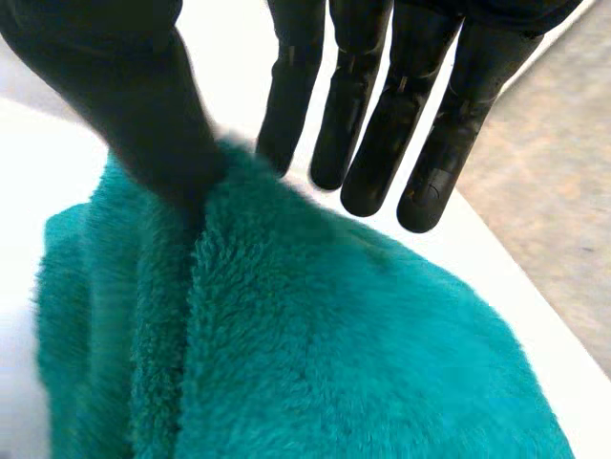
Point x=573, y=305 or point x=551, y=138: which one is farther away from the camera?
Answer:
The more distant is point x=551, y=138.
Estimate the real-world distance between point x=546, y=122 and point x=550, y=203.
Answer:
roughly 16.3 cm
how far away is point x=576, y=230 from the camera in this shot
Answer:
61.3 cm.
